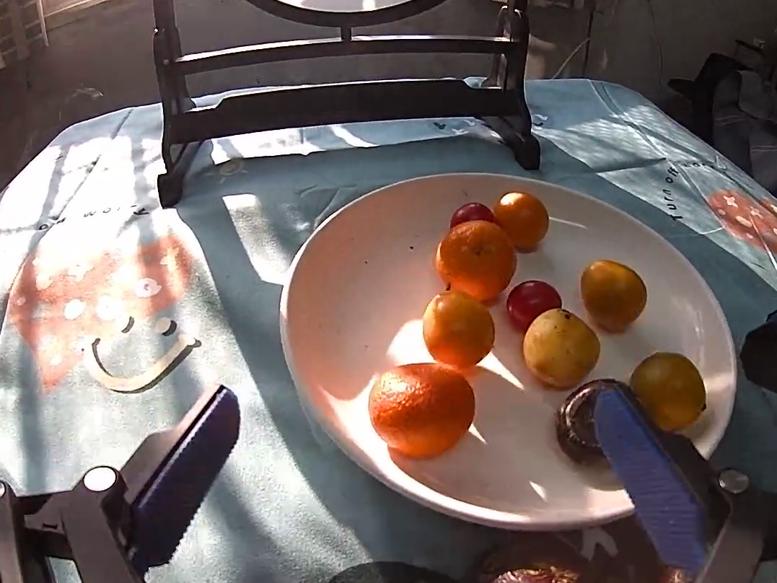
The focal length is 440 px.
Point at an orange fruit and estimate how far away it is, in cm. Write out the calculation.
Pixel: (421, 407)
Opposite edges: (369, 412), (475, 408)
Size in pixels = sqrt((475 - 369)^2 + (412 - 408)^2) = 106 px
Actual size ≈ 4.3 cm
Distance from the camera = focal length * actual size / size in pixels = 440 * 4.3 / 106 = 17.8 cm
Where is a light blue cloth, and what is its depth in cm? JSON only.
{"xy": [309, 504], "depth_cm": 16.8}
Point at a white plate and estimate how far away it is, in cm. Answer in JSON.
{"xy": [361, 286], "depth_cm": 26.6}
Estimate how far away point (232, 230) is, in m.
0.305
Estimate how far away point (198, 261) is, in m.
0.278
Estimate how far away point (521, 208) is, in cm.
29.0
